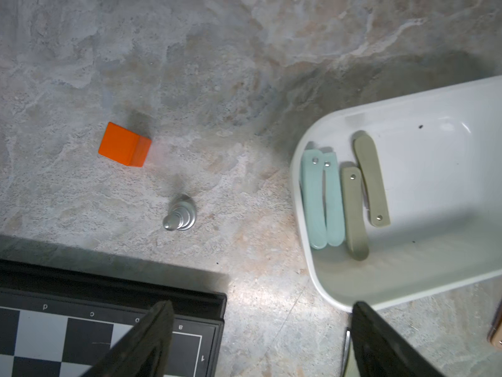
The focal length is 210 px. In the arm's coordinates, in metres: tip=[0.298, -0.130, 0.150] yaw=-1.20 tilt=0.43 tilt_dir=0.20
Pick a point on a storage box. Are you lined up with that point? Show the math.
Storage box: pixel (451, 196)
Spot straight below the gripper: (249, 234)
Offset right in the picture ~ 0.239 m
Offset up in the picture ~ 0.039 m
Picture right, in the arm's axes = (cos(yaw), sin(yaw)) = (cos(-1.20), sin(-1.20)) = (0.362, -0.932)
Picture up, in the arm's axes = (-sin(yaw), cos(yaw)) = (0.932, 0.362)
Move = offset right * picture right + offset up * picture up = 0.239 * (0.362, -0.932) + 0.039 * (0.932, 0.362) = (0.123, -0.209) m
Target = tip + move = (0.298, -0.130) + (0.123, -0.209) = (0.421, -0.339) m
Distance to move = sqrt(0.123**2 + (-0.209)**2) = 0.243 m
Lined up (within 0.02 m)? 0.243 >= 0.02, so no
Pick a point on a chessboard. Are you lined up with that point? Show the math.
Chessboard: pixel (27, 327)
Spot straight below the gripper: (249, 234)
Offset right in the picture ~ -0.196 m
Offset up in the picture ~ -0.061 m
Picture right, in the arm's axes = (cos(yaw), sin(yaw)) = (cos(-1.20), sin(-1.20)) = (0.362, -0.932)
Picture up, in the arm's axes = (-sin(yaw), cos(yaw)) = (0.932, 0.362)
Move = offset right * picture right + offset up * picture up = -0.196 * (0.362, -0.932) + (-0.061) * (0.932, 0.362) = (-0.128, 0.161) m
Target = tip + move = (0.298, -0.130) + (-0.128, 0.161) = (0.170, 0.031) m
Distance to move = sqrt((-0.128)**2 + 0.161**2) = 0.206 m
Lined up (within 0.02 m)? 0.206 >= 0.02, so no
